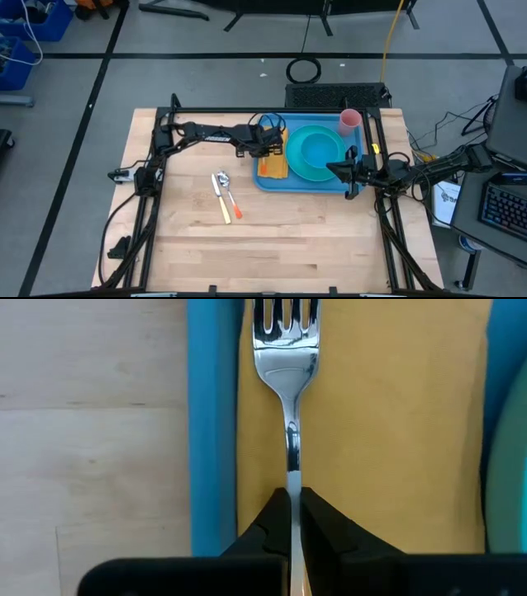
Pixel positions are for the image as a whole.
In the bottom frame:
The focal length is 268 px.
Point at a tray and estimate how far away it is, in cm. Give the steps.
Pixel: (212, 422)
Endpoints: (189, 427), (235, 427)
Apparent size = 235 - 189 = 46 px
Real size ≈ 1.7 cm
Depth = focal length · real size / apparent size = 268 · 1.7 / 46 = 9.9 cm
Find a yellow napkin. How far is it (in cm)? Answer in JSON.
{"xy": [388, 422], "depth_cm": 11.5}
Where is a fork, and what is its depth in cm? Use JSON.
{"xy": [285, 349], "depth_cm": 9.7}
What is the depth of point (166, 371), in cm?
10.5
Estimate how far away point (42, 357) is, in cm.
9.7
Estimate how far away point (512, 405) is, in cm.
11.9
